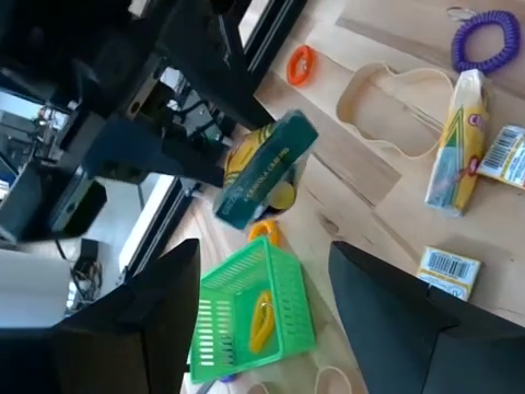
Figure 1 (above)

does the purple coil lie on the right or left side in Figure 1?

right

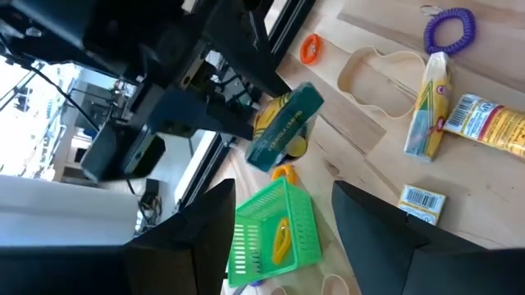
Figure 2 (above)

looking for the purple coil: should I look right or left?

right

